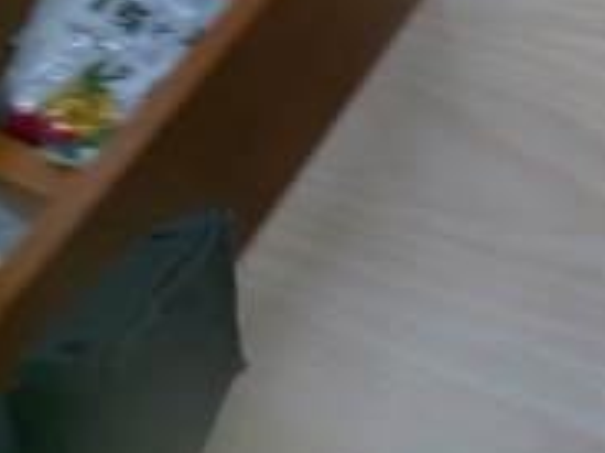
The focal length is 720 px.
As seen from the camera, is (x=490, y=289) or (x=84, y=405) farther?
(x=490, y=289)

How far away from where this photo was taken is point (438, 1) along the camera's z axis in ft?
0.703

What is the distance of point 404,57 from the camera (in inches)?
8.10

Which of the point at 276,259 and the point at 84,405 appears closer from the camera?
the point at 84,405

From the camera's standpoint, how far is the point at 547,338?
0.153m

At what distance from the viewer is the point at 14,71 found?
0.182 m

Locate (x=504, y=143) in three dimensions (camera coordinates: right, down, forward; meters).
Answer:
(0.053, -0.022, 0.183)

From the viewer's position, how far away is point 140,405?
6.8 cm

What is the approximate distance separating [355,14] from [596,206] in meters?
0.078

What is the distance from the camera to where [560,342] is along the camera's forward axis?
15.2 cm

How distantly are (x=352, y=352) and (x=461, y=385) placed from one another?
0.026 metres

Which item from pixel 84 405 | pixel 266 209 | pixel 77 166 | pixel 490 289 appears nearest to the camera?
pixel 84 405

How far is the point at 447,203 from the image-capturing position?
0.177 meters

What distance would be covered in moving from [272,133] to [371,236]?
0.113 feet

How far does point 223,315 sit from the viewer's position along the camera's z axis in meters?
0.088

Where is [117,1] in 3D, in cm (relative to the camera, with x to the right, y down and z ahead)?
(-4.1, -5.1, 17.1)

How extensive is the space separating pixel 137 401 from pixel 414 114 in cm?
14.3

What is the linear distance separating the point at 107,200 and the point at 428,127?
0.092 metres

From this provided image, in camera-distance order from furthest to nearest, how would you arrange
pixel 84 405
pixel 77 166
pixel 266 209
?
pixel 266 209, pixel 77 166, pixel 84 405

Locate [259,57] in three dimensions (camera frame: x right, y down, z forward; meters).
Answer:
(-0.008, -0.036, 0.155)

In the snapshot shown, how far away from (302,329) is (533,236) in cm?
5.9

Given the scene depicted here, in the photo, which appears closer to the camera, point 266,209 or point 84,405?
point 84,405

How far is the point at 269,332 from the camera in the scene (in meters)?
0.171
